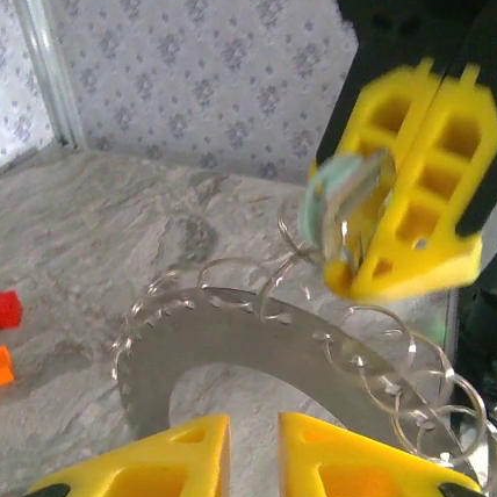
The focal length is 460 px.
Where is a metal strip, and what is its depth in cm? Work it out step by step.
Position in the image: (58, 99)
Endpoints: (36, 72), (65, 64)
Size in the image = √((65 - 36)² + (72 - 64)²) = 30 px
Physical size ≈ 5.4 cm
Depth = focal length · physical size / size in the image = 460 · 5.4 / 30 = 82.8 cm
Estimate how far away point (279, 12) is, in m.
0.642
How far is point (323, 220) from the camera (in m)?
0.096
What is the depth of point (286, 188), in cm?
69.6
